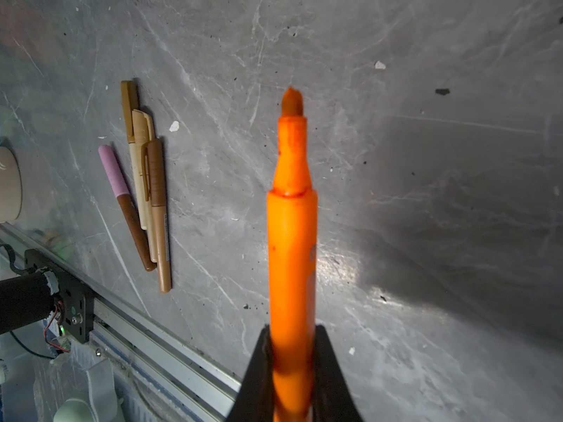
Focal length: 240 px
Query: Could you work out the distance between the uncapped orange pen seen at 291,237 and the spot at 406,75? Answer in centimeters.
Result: 11.7 centimeters
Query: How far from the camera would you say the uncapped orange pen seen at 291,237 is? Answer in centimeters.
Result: 6.0 centimeters
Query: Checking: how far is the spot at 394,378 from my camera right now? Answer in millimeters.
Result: 143 millimeters
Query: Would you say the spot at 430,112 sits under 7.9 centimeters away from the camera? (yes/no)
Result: no
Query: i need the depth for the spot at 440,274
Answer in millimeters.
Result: 125 millimeters
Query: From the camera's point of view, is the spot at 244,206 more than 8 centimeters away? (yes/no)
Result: yes
